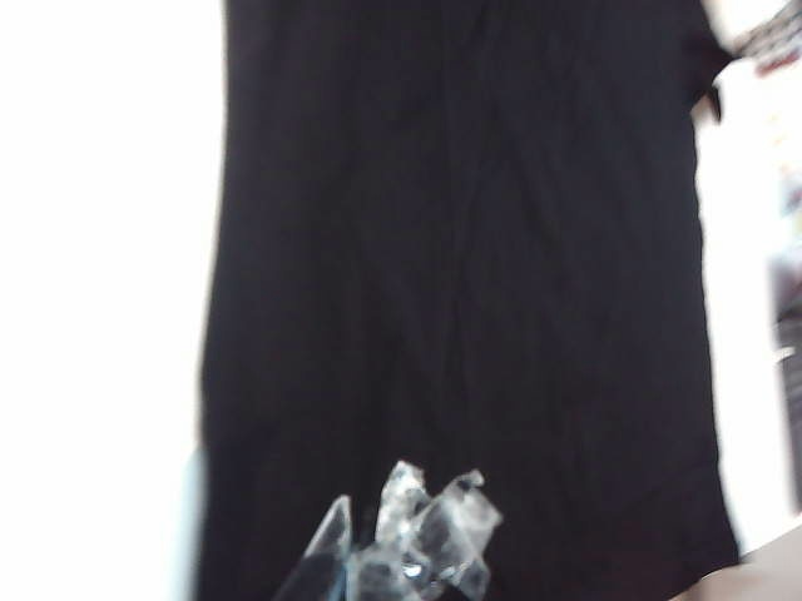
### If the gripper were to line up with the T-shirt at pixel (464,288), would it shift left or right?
right

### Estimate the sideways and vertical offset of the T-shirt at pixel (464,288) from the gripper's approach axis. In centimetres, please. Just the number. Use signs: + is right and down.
[3.2, 4.4]

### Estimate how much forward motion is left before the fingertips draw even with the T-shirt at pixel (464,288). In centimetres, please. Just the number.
17.2

